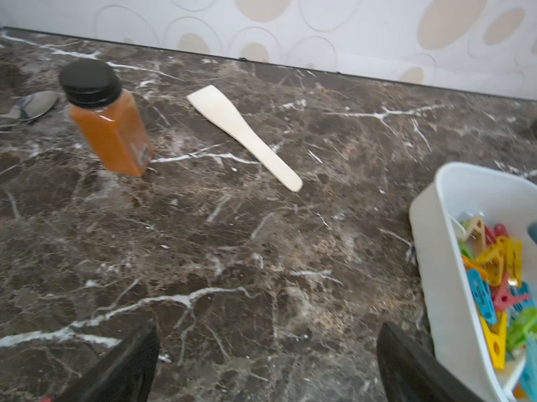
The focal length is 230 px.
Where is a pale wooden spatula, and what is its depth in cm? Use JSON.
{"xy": [213, 104], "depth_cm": 34.1}
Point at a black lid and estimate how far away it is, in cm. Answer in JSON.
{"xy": [89, 82], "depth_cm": 18.8}
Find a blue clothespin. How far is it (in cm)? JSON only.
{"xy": [480, 290], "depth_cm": 24.3}
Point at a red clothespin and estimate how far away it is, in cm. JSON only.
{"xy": [505, 300], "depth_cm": 24.8}
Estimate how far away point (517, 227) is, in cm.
30.4
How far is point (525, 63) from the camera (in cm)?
48.1
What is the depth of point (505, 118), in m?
0.461
